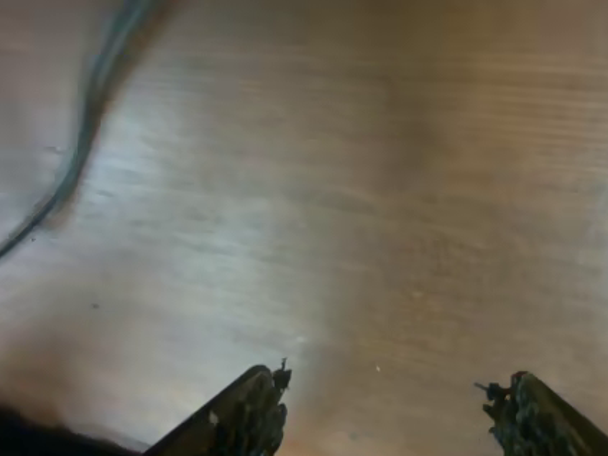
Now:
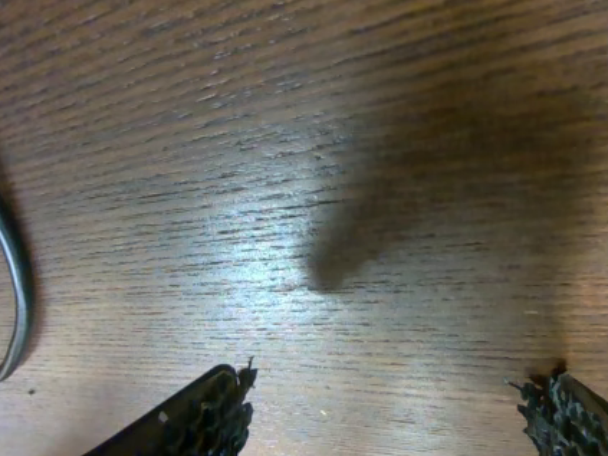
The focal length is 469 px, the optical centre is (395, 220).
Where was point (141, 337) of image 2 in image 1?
[247, 282]
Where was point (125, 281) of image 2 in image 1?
[263, 241]
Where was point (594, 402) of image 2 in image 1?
on the gripper
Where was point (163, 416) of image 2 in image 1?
on the gripper
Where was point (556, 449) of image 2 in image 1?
on the gripper
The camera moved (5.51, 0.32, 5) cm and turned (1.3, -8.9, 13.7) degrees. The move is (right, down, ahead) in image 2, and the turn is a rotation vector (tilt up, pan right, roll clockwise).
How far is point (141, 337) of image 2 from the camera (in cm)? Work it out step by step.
Same point in image 1: (247, 282)
Lens distortion: small
Corrected for the turn = (247, 282) rotated by (-1.3, 8.9, -13.7) degrees = (342, 314)
Parallax in x = 342 - 141 = 201 px
Pixels from centre = 342 - 395 = -53 px
Depth = (focal length · move right - pixels from centre · move ahead) / parallax = (469 · 5.51 - (-53) · 5) / 201 = (2584.19 - (-265)) / 201 = 2849.19 / 201 = 14.2 cm
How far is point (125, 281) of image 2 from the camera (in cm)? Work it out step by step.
Same point in image 1: (263, 241)
Lens distortion: small
Corrected for the turn = (263, 241) rotated by (-1.3, 8.9, -13.7) degrees = (348, 272)
Parallax in x = 348 - 125 = 223 px
Pixels from centre = 348 - 395 = -47 px
Depth = (focal length · move right - pixels from centre · move ahead) / parallax = (469 · 5.51 - (-47) · 5) / 223 = (2584.19 - (-235)) / 223 = 2819.19 / 223 = 12.6 cm
